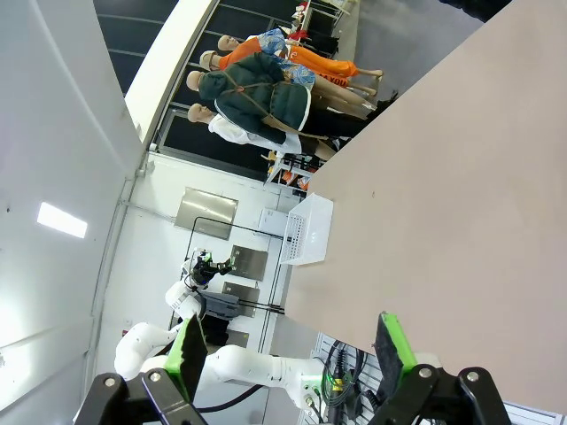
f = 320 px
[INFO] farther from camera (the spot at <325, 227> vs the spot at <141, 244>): spot at <141, 244>
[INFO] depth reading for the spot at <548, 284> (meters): 0.3
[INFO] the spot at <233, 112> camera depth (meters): 2.0
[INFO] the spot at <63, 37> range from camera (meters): 1.4
